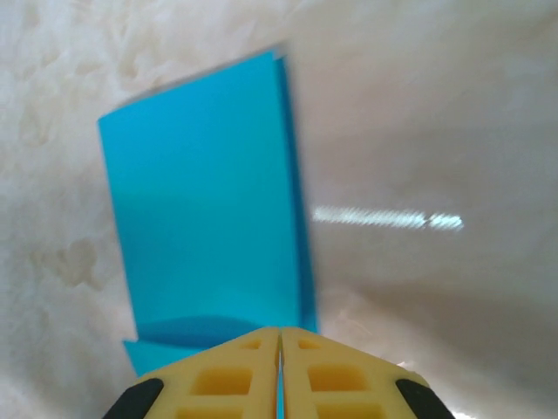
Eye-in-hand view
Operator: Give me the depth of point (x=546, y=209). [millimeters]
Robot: Approx. 84 mm
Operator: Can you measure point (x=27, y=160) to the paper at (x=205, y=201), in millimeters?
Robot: Approx. 151 mm
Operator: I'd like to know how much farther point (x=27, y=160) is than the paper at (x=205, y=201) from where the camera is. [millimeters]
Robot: Approx. 74 mm
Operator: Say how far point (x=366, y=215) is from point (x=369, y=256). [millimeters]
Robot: Approx. 13 mm
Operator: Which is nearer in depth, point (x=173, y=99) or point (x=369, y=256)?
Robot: Point (x=369, y=256)
